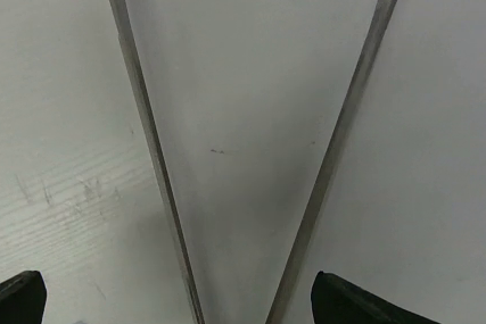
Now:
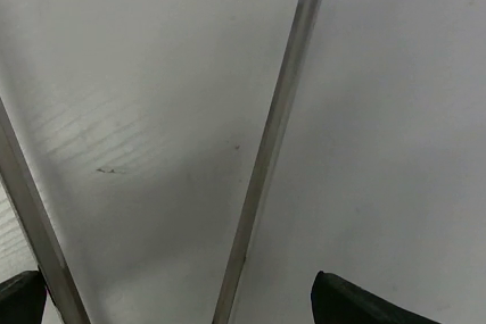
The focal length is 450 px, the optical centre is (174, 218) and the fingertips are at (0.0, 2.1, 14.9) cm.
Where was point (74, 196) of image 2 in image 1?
[191, 167]
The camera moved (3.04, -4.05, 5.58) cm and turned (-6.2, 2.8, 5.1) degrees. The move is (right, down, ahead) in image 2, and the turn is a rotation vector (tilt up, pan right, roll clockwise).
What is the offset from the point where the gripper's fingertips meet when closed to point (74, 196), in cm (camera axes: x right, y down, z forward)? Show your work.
Same point in image 1: (191, 167)
Lens distortion: small
Corrected for the turn = (191, 167) rotated by (6.2, -2.8, -5.1) degrees = (162, 117)
Disparity in x = 162 - 74 = 88 px
Pixels from centre = 162 - 174 = -12 px
Depth = (focal length * move right - pixels from centre * move ahead) / disparity = (450 * 3.04 - (-12) * 5.58) / 88 = (1368 - (-66.96)) / 88 = 1434.96 / 88 = 16.3 cm
Right of the camera = (x - centre x) * depth / focal length = (74 - 174) * 16.3 / 450 = -3.6 cm
Down from the camera = (y - centre y) * depth / focal length = (196 - 218) * 16.3 / 450 = -0.8 cm
Offset = (right, down, depth) - fingertips = (-3.6, -0.8, 16.3) - (0.0, 2.1, 14.9) = (-3.6, -2.9, 1.4) cm
Is that point where the fingertips would close? no
